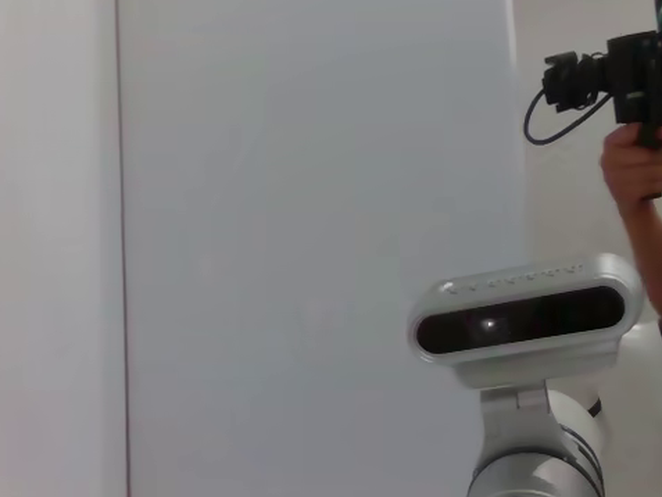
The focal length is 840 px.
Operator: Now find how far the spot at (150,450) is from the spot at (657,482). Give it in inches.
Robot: About 47.0 inches
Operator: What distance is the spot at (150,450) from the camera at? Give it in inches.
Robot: About 31.0 inches
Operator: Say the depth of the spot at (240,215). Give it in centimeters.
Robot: About 82.4 centimeters
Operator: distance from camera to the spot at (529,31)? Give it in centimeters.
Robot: About 187.9 centimeters
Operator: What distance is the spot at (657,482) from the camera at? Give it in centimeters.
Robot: About 163.0 centimeters
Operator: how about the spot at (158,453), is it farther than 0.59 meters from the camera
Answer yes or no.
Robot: Yes
